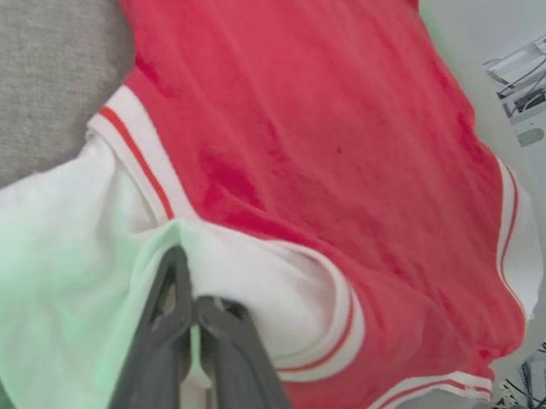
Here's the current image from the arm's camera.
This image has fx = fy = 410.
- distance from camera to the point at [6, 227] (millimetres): 97
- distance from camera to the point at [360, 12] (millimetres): 285
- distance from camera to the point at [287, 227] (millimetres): 162
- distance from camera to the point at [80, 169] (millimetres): 112
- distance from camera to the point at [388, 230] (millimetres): 243
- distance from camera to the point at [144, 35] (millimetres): 140
